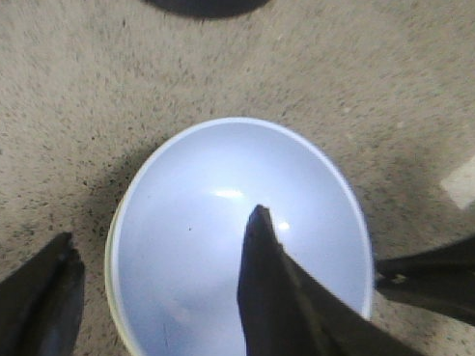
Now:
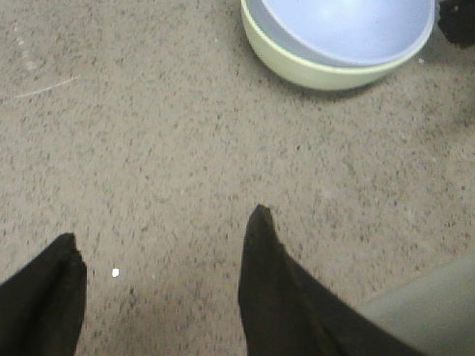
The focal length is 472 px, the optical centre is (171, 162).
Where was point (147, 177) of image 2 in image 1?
out of view
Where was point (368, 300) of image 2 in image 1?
out of view
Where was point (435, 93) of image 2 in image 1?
hidden
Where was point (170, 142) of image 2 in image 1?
out of view
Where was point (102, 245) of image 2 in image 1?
out of view
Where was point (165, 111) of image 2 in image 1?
out of view
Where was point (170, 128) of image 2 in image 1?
out of view
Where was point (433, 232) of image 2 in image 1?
out of view
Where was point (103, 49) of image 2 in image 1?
out of view
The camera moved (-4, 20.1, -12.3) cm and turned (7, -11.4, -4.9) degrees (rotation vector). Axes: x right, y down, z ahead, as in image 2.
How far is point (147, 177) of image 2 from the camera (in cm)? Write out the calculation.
In image 1: out of view, so can't triangulate
Depth ≈ 32.5 cm
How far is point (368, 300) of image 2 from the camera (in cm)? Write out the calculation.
In image 1: out of view, so can't triangulate
Depth ≈ 29.2 cm
